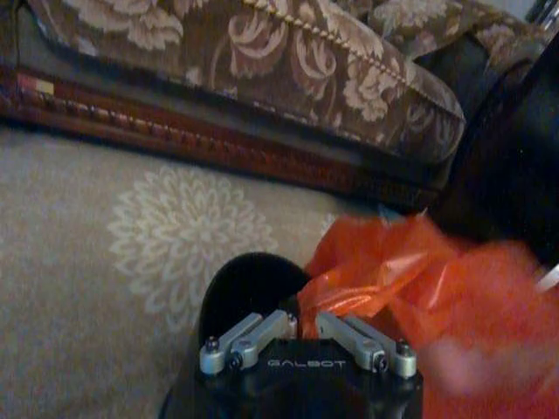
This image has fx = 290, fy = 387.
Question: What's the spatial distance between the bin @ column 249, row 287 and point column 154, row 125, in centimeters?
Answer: Roughly 45 centimeters

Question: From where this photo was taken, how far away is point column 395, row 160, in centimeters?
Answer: Roughly 113 centimeters

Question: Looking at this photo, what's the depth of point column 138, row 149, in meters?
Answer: Roughly 0.82 meters

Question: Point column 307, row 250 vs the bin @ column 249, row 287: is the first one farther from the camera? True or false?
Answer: True

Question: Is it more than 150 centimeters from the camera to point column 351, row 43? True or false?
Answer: False

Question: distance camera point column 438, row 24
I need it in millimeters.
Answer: Roughly 1130 millimeters

